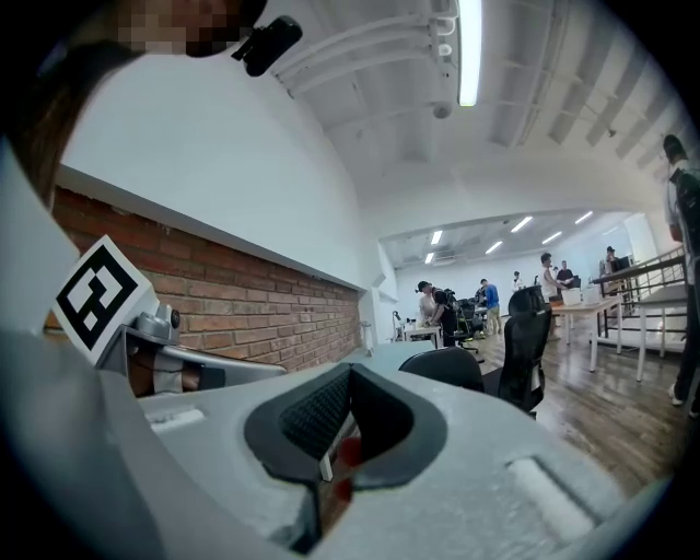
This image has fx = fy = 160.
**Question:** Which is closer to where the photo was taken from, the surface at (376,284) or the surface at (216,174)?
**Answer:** surface at (216,174)

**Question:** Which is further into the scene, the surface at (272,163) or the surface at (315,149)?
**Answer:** surface at (315,149)

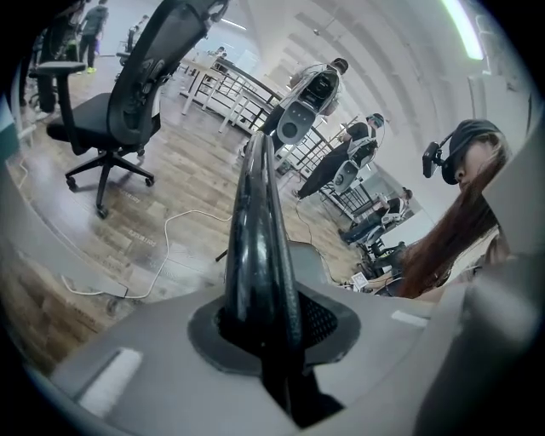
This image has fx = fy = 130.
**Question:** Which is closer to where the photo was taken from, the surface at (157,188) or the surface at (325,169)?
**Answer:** surface at (157,188)

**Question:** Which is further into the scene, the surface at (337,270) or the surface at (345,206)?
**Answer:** surface at (345,206)

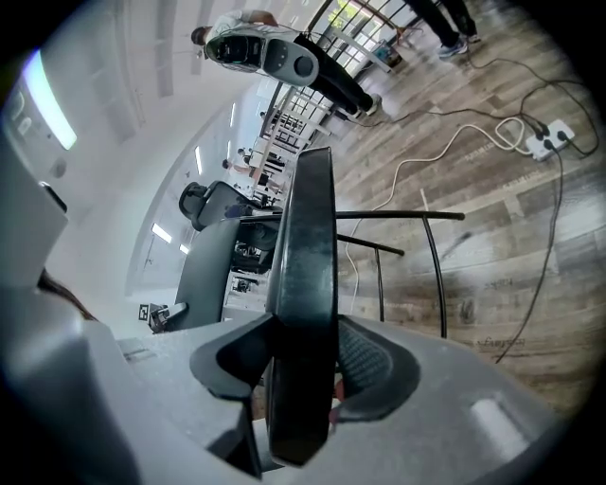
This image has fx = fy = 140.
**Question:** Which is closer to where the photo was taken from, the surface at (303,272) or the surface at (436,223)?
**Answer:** surface at (303,272)

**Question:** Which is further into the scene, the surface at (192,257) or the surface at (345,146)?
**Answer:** surface at (345,146)

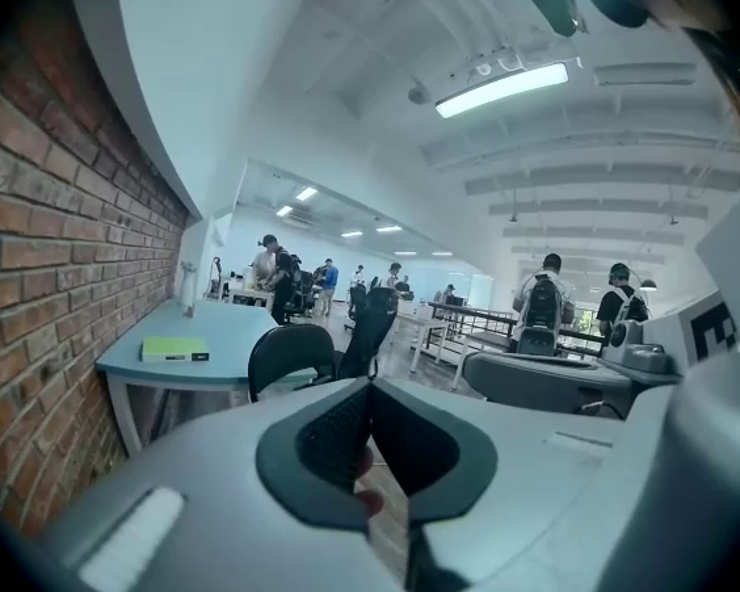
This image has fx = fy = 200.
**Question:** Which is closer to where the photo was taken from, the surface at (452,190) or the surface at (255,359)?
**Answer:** surface at (255,359)

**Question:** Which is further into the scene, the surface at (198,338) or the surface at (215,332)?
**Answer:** surface at (215,332)

